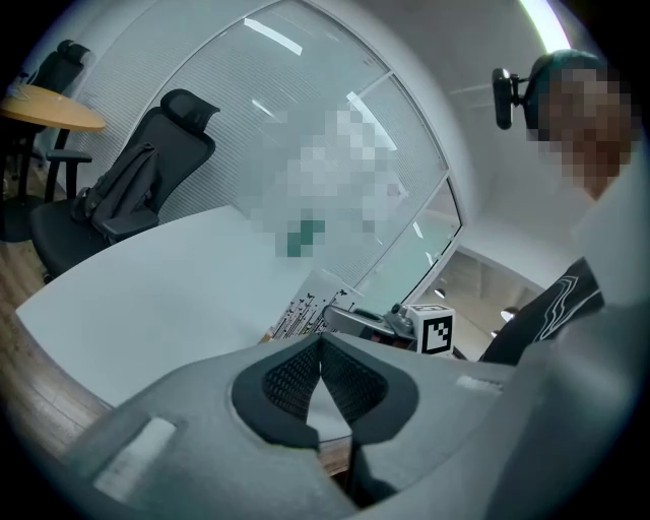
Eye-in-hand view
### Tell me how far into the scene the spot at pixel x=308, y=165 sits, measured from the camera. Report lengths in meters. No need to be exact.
0.93

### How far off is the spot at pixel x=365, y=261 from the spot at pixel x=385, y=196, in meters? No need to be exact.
0.59

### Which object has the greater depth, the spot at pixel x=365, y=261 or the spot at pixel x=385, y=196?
spot at pixel x=365, y=261

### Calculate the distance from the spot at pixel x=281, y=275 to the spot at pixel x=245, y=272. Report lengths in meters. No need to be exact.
0.18

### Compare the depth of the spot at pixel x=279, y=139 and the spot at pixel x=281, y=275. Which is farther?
spot at pixel x=279, y=139

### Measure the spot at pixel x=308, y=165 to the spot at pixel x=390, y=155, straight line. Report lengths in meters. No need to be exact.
0.68

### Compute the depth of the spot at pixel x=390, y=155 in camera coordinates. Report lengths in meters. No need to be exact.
1.05

